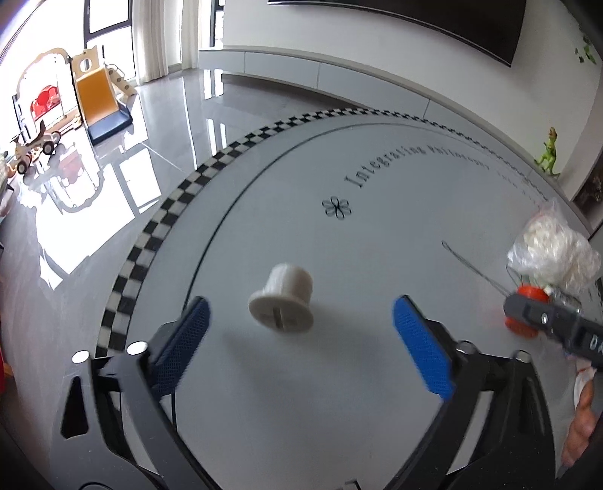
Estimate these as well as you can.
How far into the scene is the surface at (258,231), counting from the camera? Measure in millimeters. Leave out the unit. 157
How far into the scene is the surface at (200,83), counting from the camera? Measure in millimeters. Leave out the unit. 1743
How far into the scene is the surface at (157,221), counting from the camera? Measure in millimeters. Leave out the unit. 151
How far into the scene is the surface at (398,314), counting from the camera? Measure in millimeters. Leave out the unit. 104
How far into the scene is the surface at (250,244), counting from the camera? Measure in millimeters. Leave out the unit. 150
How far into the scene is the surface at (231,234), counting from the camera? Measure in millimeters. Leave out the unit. 153
